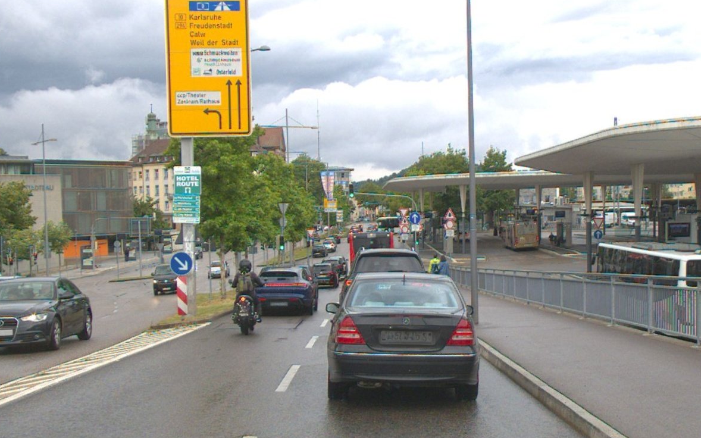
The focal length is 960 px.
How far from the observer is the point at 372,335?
9799mm

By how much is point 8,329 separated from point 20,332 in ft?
1.19

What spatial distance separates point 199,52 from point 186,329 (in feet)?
26.8

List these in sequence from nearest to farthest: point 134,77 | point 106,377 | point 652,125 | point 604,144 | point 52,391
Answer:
1. point 52,391
2. point 106,377
3. point 134,77
4. point 652,125
5. point 604,144

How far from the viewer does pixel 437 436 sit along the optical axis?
28.0 feet

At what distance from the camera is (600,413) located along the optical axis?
28.2ft

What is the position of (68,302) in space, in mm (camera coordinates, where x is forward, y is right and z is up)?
(21056, -6099, -1722)

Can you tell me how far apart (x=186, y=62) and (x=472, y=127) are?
30.6 ft

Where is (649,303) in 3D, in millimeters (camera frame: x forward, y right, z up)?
(16852, 5322, -1428)

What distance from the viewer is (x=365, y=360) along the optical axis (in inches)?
386

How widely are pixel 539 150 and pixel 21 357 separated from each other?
4330 cm

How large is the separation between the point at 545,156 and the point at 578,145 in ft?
30.7

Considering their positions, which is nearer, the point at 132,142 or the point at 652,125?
the point at 132,142

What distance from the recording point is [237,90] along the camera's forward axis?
2695 cm

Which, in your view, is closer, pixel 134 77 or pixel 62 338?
pixel 62 338

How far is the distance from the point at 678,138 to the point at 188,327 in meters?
22.3

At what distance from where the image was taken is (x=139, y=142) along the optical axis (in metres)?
26.7

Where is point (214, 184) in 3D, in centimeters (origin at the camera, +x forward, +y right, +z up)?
(3717, -521, 126)

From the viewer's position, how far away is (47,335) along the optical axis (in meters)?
19.5

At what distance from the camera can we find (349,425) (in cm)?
911

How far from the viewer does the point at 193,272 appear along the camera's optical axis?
25.2 metres

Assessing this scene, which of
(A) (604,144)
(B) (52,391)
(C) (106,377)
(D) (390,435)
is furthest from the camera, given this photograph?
(A) (604,144)

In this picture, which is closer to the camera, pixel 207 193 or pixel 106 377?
pixel 106 377
